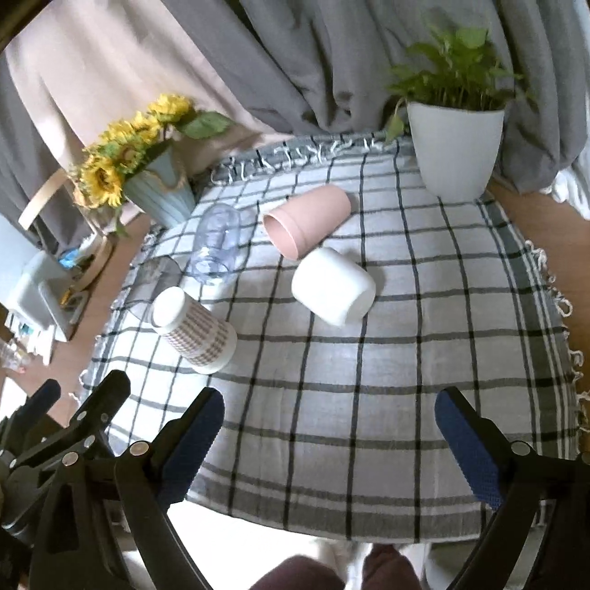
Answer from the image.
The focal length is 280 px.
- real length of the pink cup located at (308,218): 12 cm
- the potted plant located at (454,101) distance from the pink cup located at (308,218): 25 cm
